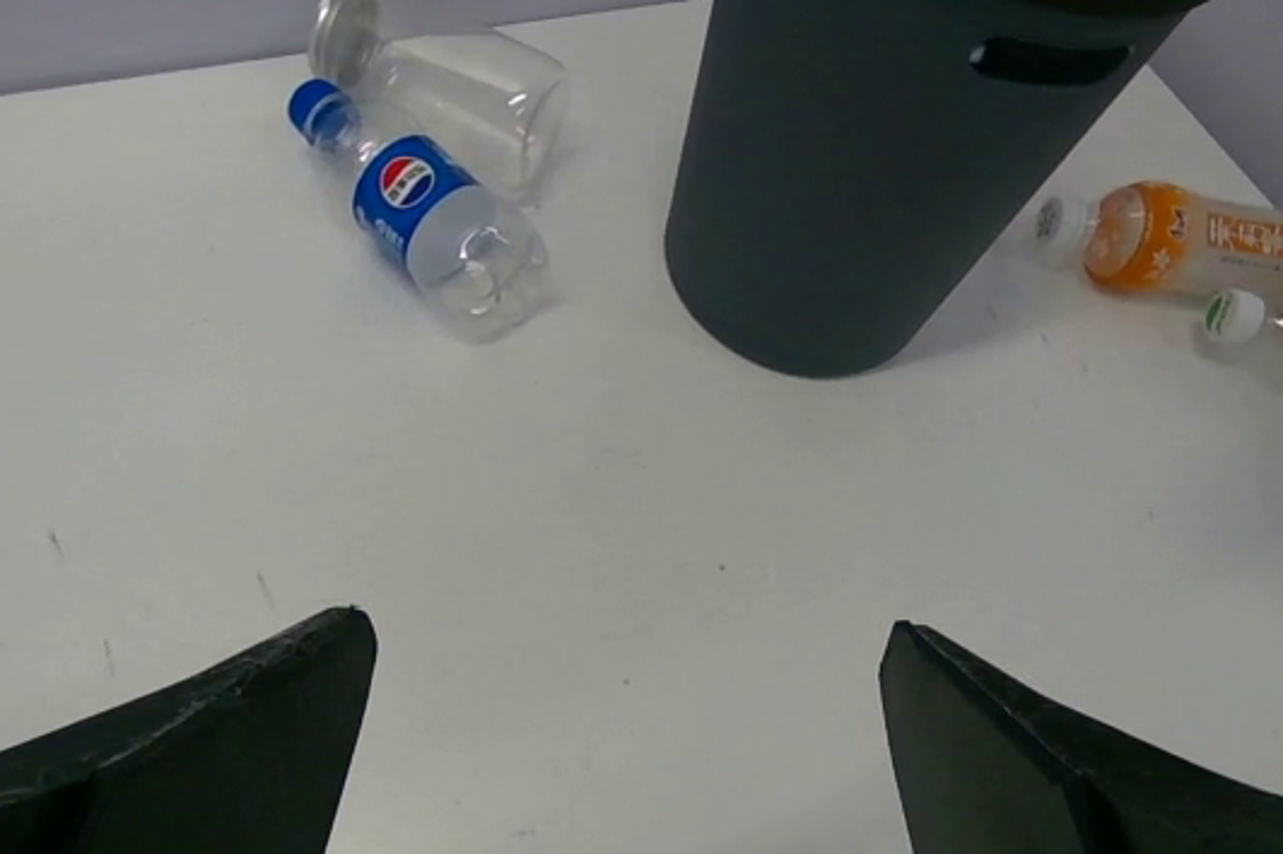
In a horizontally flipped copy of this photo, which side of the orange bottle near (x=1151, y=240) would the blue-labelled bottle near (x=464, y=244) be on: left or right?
Right
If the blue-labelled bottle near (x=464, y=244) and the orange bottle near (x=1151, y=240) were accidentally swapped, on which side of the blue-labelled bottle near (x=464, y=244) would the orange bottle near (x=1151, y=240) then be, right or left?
Left
